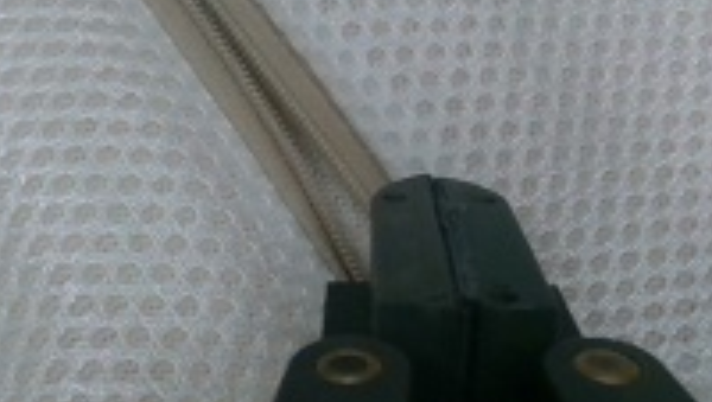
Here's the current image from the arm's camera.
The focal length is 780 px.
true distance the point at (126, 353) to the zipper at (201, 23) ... 47 mm
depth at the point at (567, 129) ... 118 mm
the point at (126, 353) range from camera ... 90 mm
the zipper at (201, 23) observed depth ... 109 mm
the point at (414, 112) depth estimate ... 108 mm
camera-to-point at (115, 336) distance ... 90 mm
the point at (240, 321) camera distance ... 91 mm
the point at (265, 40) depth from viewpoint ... 109 mm
